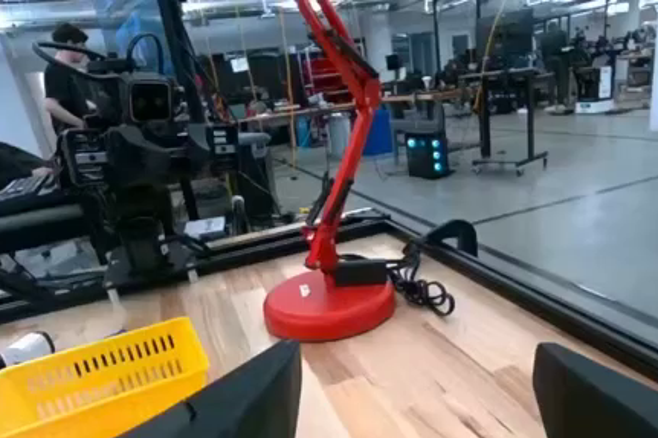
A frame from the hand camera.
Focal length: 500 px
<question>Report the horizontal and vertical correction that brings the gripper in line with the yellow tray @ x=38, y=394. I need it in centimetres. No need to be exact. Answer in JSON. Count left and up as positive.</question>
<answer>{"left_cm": 29, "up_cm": -18}</answer>
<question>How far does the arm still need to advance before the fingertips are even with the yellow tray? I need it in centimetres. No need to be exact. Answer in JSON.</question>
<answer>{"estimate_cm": 25}</answer>
